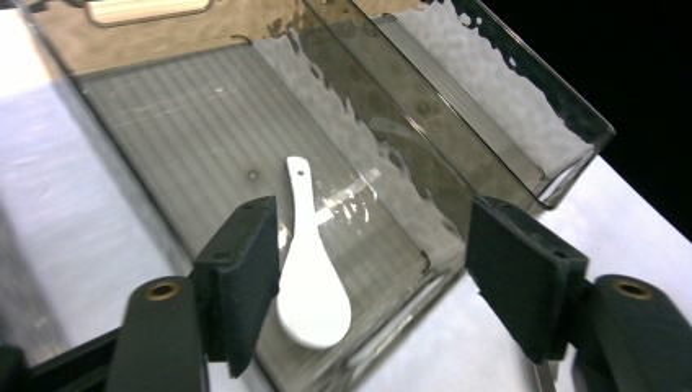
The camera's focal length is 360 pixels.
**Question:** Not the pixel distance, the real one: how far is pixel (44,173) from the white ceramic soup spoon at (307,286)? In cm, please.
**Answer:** 16.7 cm

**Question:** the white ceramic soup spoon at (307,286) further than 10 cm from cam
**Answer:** yes

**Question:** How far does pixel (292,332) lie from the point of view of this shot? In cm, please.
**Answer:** 18.7 cm

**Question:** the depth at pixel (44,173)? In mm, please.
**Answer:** 205 mm

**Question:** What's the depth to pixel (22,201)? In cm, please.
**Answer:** 19.4 cm

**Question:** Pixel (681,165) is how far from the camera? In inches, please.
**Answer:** 22.6 in

